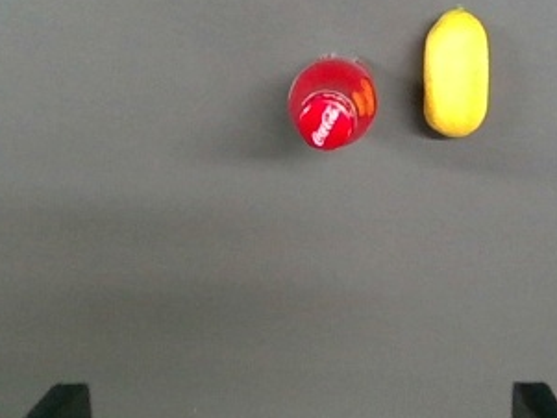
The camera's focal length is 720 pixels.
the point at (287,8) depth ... 51 cm.
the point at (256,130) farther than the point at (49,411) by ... 41 cm.
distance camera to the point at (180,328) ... 58 cm.
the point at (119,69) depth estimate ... 53 cm.
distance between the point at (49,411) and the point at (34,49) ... 46 cm.
